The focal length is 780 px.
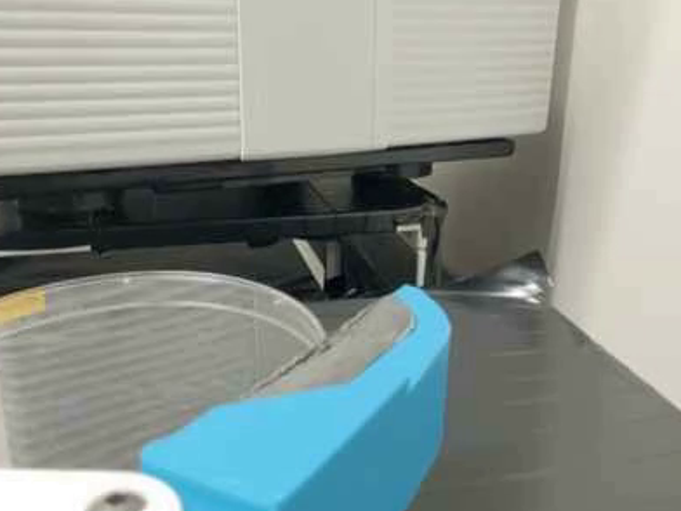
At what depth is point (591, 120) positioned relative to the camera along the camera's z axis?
0.494 meters

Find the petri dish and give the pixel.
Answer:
[131,358]

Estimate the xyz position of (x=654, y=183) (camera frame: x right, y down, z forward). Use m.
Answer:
(0.183, -0.042, 0.453)

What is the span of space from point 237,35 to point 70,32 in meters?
0.077

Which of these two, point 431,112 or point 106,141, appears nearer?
point 106,141

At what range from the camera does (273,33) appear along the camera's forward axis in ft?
1.287

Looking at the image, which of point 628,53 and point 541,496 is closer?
point 541,496

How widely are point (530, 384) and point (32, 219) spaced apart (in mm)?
318

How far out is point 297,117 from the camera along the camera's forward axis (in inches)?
16.32

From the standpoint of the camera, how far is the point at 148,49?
369 mm

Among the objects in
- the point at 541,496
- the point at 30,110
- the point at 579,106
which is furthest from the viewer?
the point at 579,106

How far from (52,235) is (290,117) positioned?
0.497ft

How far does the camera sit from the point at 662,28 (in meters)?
0.428

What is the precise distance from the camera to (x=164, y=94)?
380mm

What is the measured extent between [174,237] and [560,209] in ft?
0.860

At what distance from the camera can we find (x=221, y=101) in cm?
39.3

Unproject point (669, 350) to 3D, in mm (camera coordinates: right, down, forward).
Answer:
(195, 56, 463)

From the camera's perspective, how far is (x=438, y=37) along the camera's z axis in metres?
0.436
